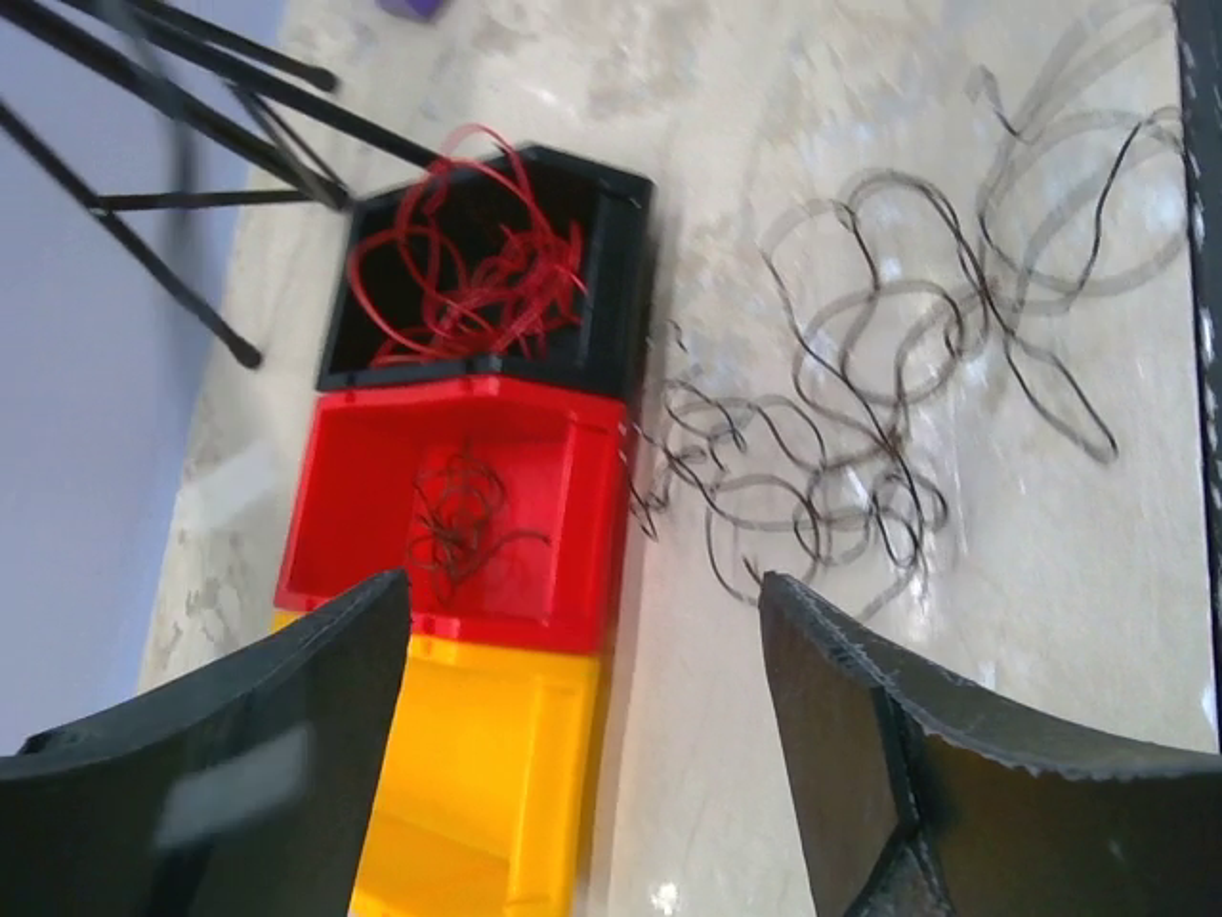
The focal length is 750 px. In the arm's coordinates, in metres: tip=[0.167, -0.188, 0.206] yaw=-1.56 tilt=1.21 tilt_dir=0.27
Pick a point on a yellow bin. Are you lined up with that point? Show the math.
Yellow bin: at (478, 803)
Spot straight below the gripper: (868, 637)
Offset right in the picture ~ -0.209 m
Offset up in the picture ~ -0.079 m
Picture right, in the arm's axes = (cos(yaw), sin(yaw)) = (cos(-1.56), sin(-1.56)) = (0.011, -1.000)
Picture up, in the arm's axes = (-sin(yaw), cos(yaw)) = (1.000, 0.011)
Move = offset right * picture right + offset up * picture up = -0.209 * (0.011, -1.000) + (-0.079) * (1.000, 0.011) = (-0.081, 0.208) m
Goal = tip + move = (0.167, -0.188) + (-0.081, 0.208) = (0.086, 0.020) m
Distance to move = sqrt((-0.081)**2 + 0.208**2) = 0.223 m
Lined up (within 0.02 m)? 0.223 >= 0.02, so no
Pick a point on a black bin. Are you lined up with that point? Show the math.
Black bin: at (596, 354)
Spot straight below the gripper: (868, 637)
Offset right in the picture ~ -0.105 m
Offset up in the picture ~ 0.135 m
Picture right, in the arm's axes = (cos(yaw), sin(yaw)) = (cos(-1.56), sin(-1.56)) = (0.011, -1.000)
Picture up, in the arm's axes = (-sin(yaw), cos(yaw)) = (1.000, 0.011)
Move = offset right * picture right + offset up * picture up = -0.105 * (0.011, -1.000) + 0.135 * (1.000, 0.011) = (0.134, 0.106) m
Goal = tip + move = (0.167, -0.188) + (0.134, 0.106) = (0.301, -0.082) m
Distance to move = sqrt(0.134**2 + 0.106**2) = 0.171 m
Lined up (within 0.02 m)? 0.171 >= 0.02, so no
